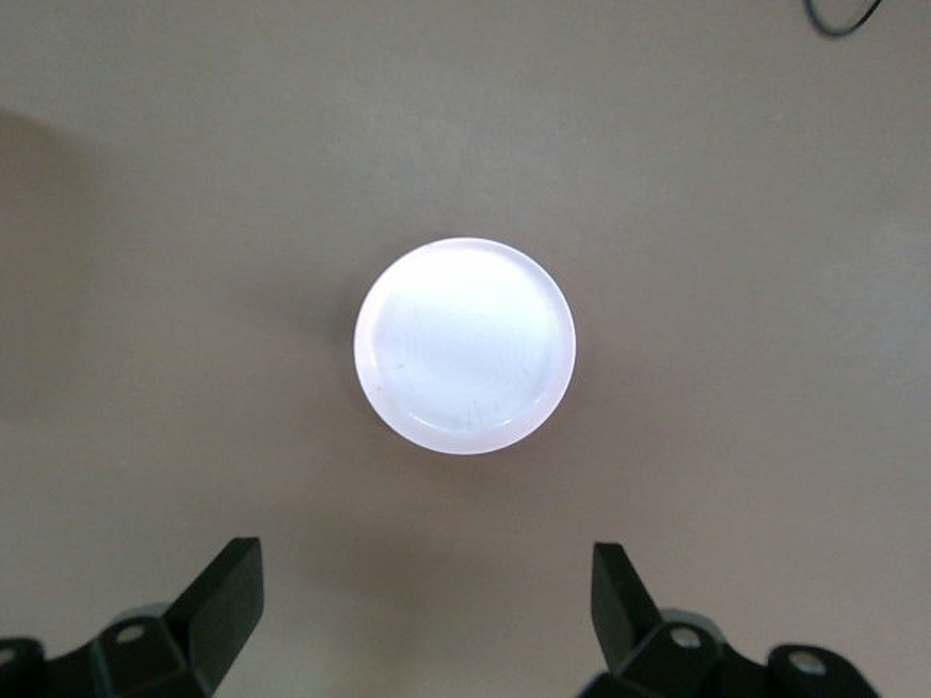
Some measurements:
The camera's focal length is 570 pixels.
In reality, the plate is 19 centimetres wide.
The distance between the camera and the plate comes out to 49 centimetres.
